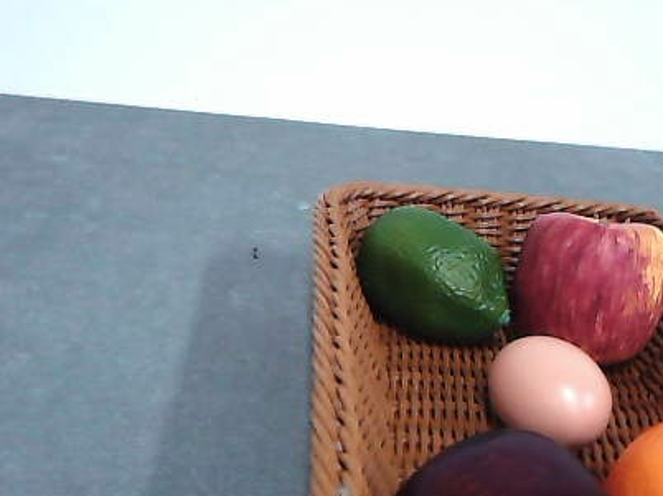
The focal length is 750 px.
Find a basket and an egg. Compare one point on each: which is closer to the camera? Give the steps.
Basket: pixel (343, 366), depth ≈ 25.5 cm
Egg: pixel (550, 389), depth ≈ 28.9 cm
Compare the depths: 25.5 < 28.9
Answer: basket
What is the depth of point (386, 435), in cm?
30.1
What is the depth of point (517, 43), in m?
0.680
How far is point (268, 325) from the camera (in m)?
0.394
